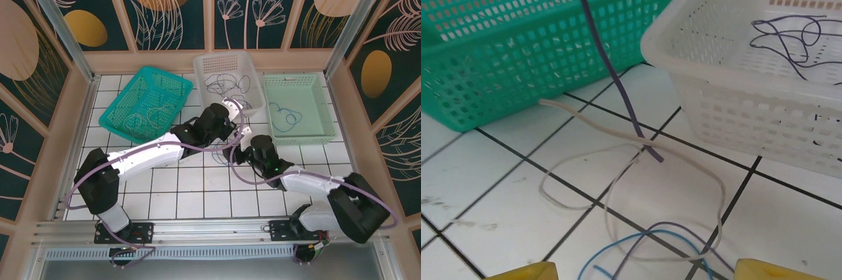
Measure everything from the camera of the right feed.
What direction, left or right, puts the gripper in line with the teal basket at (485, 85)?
Relative to the gripper, the teal basket at (485, 85) is on the left.
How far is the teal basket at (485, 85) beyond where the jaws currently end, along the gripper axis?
Looking down the gripper's axis, the fingertips are behind the teal basket at (485, 85) by 224 mm.
